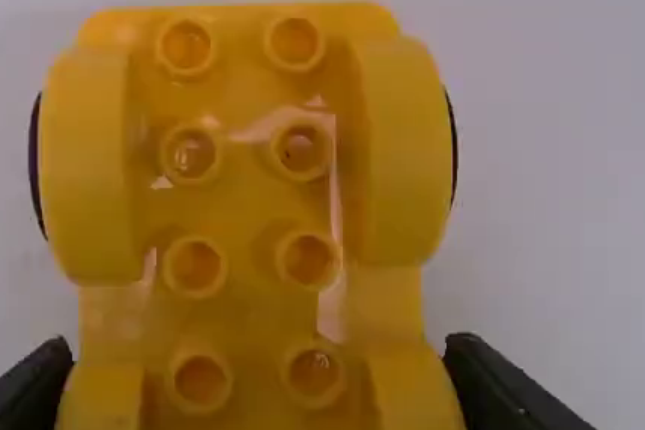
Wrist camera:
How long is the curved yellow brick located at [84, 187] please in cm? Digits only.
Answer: 3.0
